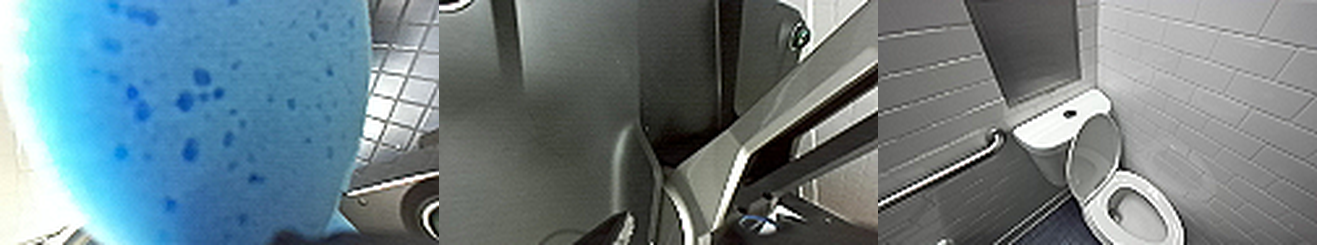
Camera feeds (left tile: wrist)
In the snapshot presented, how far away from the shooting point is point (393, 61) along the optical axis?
48.4cm

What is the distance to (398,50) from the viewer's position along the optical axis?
47.7 centimetres

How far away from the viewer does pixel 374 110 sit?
0.514 meters

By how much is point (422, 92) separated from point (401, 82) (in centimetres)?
4.1

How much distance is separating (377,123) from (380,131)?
18mm

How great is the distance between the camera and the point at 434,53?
43.9cm

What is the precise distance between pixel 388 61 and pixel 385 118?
125 mm

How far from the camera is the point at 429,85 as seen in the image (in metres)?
0.447

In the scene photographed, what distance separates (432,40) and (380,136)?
21.1 centimetres

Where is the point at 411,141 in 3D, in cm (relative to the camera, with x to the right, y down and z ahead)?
(41.4, 3.7, 47.3)

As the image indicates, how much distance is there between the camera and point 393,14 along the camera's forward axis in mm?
478

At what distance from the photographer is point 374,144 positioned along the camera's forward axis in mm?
519

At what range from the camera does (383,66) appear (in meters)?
0.497

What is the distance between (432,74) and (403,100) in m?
0.065

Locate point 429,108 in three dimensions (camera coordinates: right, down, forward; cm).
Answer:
(43.1, -3.3, 45.0)

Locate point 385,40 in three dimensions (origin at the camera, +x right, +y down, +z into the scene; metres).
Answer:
(0.373, -0.183, 0.491)

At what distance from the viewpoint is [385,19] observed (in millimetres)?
488
